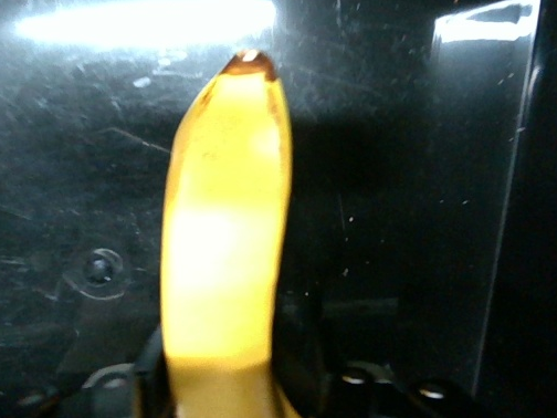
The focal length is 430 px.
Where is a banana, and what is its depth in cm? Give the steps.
Location: (229, 180)
Endpoints: (162, 251), (281, 245)
Apparent size = sqrt((281 - 162)^2 + (251 - 245)^2) = 119 px
Physical size: about 3.4 cm
Depth = focal length * physical size / apparent size = 430 * 3.4 / 119 = 12.3 cm
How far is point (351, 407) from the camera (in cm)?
10.0
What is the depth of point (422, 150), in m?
0.15
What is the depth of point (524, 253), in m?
0.16
